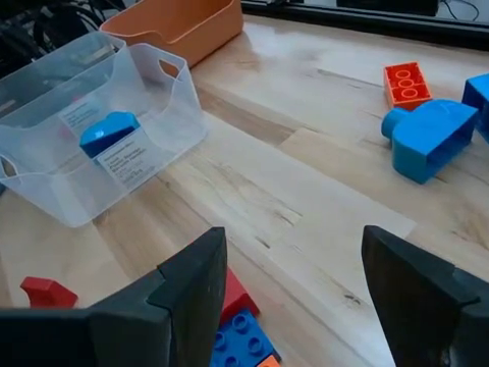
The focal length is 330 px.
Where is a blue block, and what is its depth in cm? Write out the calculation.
Position in the image: (427, 132)
Edges: (392, 161), (456, 102)
Size in the image = sqrt((456 - 392)^2 + (161 - 102)^2) = 87 px
True size: about 6.7 cm
Distance = focal length * true size / size in the image = 330 * 6.7 / 87 = 25.4 cm
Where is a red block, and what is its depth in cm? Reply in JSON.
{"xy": [47, 292], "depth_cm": 24.2}
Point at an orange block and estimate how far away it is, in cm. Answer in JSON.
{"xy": [404, 83], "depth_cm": 31.0}
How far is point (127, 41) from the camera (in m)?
0.43
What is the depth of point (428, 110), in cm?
25.9
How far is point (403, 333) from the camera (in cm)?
7.9
